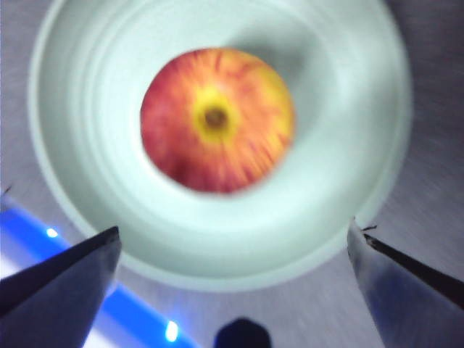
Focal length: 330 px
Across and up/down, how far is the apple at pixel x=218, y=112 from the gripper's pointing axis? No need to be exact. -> left by 1 cm, up by 5 cm
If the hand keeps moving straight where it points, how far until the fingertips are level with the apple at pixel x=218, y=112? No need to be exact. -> 2 cm
